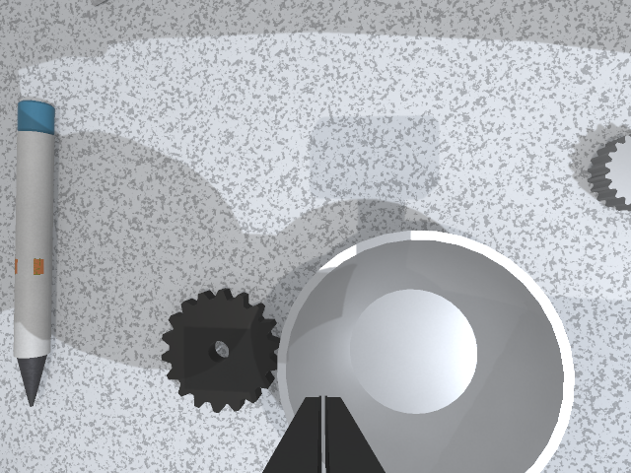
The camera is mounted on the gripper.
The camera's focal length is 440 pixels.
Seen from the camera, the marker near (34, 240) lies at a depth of 184 mm.
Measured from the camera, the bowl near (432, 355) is 169 mm away.
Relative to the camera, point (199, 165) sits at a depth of 186 mm.
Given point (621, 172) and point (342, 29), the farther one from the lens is point (342, 29).
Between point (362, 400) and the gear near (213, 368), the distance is 61 mm.
